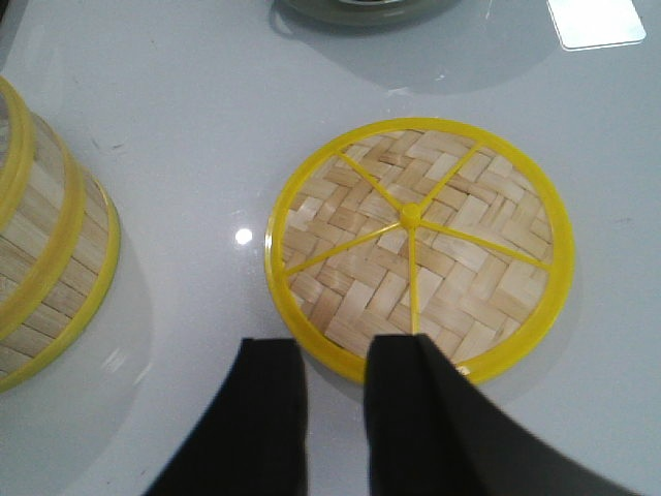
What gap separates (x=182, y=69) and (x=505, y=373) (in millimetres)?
403

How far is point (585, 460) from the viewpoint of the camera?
0.308 metres

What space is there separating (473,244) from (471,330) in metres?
0.058

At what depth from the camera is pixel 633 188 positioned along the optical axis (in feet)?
1.274

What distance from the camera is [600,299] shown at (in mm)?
352

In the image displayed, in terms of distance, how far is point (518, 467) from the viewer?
69mm

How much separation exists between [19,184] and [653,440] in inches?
16.12

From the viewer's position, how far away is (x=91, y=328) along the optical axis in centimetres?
38.7

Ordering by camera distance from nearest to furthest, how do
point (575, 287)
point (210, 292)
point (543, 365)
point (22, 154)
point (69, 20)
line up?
point (22, 154)
point (543, 365)
point (575, 287)
point (210, 292)
point (69, 20)

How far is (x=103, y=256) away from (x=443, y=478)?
368 millimetres

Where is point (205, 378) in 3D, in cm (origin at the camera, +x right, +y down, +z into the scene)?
(-8.6, 10.0, 35.9)

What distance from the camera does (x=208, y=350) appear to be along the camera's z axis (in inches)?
14.50

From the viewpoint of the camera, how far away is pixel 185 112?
48.0cm

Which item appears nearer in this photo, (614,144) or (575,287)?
(575,287)

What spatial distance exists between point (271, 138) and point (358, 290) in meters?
0.181

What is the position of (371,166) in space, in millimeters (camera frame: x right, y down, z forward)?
(34, -53, 389)

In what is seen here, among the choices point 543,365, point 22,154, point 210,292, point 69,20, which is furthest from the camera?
point 69,20

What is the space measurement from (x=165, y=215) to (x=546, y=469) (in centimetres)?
39.9

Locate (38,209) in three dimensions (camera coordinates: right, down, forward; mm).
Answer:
(-181, -17, 323)

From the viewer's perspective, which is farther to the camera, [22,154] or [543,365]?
[543,365]

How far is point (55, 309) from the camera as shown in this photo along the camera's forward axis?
0.356m

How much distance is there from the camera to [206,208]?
0.427 metres

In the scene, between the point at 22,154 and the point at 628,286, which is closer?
the point at 22,154
